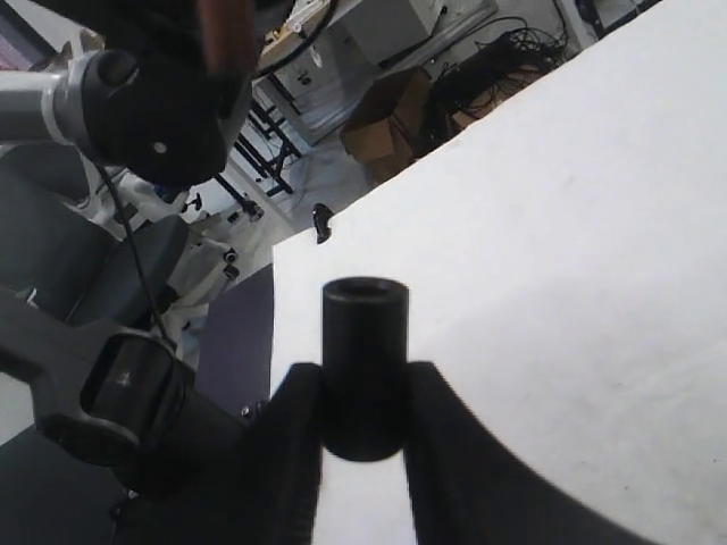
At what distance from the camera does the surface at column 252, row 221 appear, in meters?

2.780

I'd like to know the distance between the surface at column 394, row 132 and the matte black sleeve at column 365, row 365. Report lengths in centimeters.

198.3

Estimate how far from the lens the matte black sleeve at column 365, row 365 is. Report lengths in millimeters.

104

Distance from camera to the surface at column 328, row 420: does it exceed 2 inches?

Yes

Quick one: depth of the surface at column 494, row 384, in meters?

0.417

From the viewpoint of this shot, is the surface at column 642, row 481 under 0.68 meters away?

Yes

